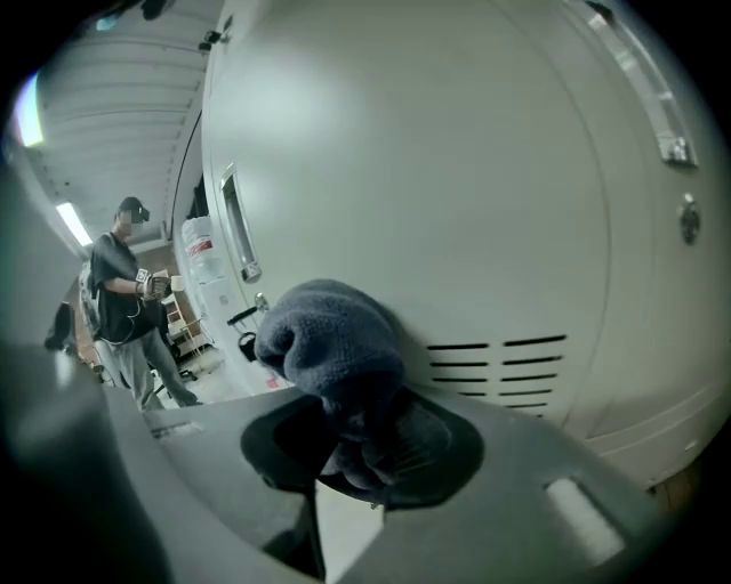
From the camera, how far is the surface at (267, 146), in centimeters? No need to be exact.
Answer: 9 cm or so.
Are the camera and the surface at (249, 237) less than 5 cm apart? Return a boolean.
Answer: False
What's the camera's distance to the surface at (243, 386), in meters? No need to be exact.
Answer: Depth: 0.97 m.
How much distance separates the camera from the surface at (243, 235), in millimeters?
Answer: Approximately 132 mm.
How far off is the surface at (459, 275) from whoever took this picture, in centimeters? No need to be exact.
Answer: Estimated at 7 cm.
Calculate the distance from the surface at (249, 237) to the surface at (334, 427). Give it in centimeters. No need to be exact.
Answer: About 15 cm, straight-line.
